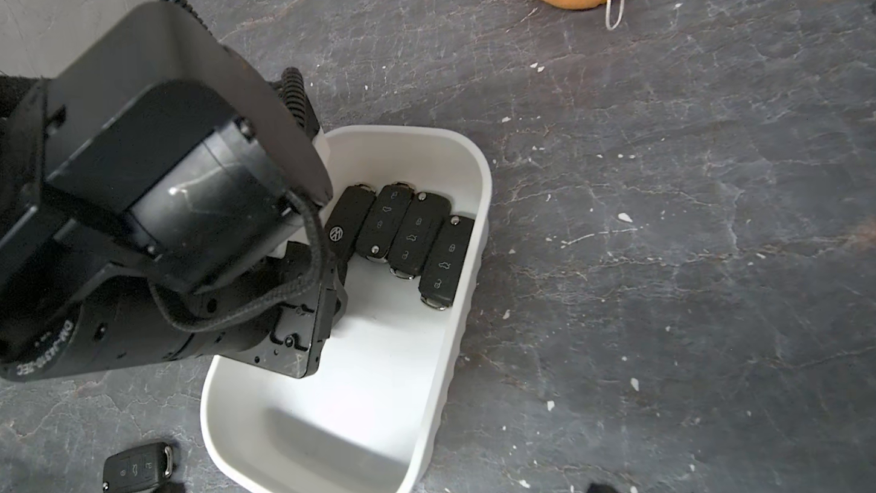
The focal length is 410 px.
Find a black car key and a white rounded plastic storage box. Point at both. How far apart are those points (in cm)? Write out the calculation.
Black car key: pixel (430, 209), depth ≈ 31.7 cm
White rounded plastic storage box: pixel (325, 440), depth ≈ 30.3 cm
Gap in the image plane ≈ 18.1 cm
Depth gap = 31.7 − 30.3 = 1.4 cm
Straight-line distance = √(gap in the image plane² + depth gap²) = √(18.1² + 1.4²) = 18.2 cm
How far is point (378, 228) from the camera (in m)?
0.33
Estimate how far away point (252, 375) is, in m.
0.31
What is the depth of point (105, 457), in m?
0.38
